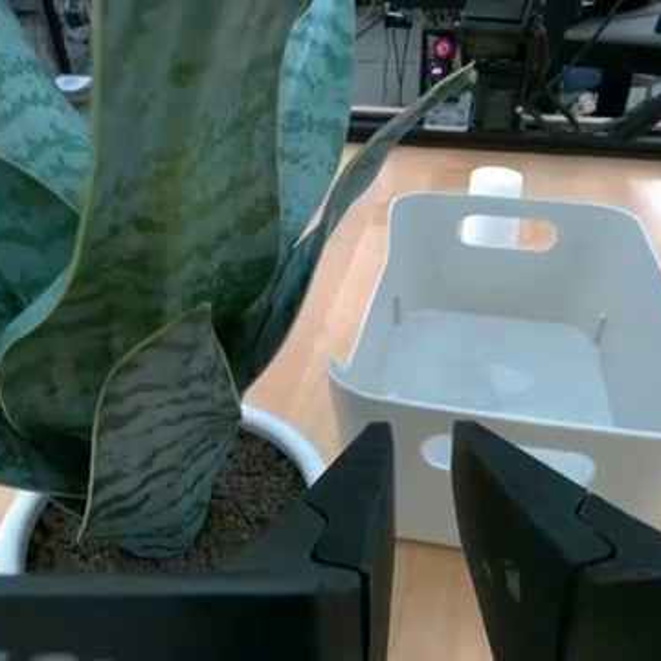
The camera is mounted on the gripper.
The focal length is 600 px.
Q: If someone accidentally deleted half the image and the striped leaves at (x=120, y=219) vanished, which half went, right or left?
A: Left
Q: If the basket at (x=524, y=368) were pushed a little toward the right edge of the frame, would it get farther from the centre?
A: Yes
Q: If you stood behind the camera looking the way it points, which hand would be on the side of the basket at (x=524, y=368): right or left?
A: Right
